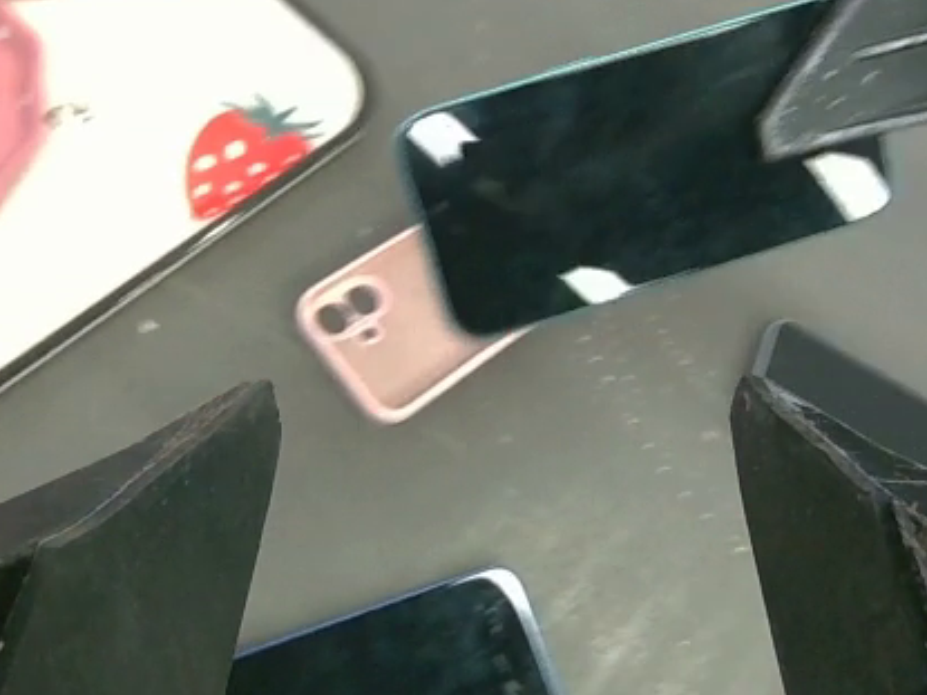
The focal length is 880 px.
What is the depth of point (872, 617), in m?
0.092
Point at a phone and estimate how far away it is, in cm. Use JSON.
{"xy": [378, 322], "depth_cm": 42.2}
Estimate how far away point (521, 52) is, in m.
0.528
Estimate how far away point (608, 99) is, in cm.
25.2
